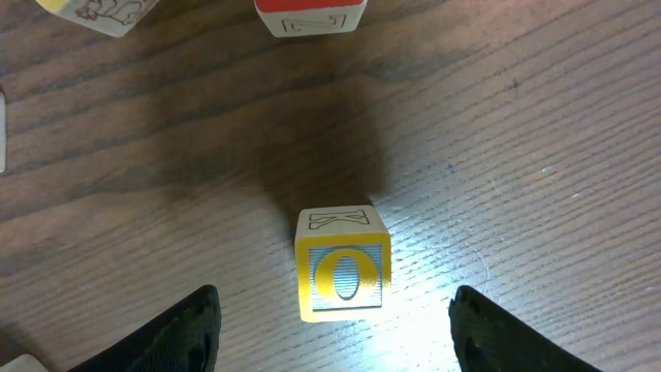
the cube near (111, 16) alignment move from the tool axis	Left: 3 inches; up: 3 inches.
Wrist-cam up/down from the gripper axis toward the block near (343, 237)	Up.
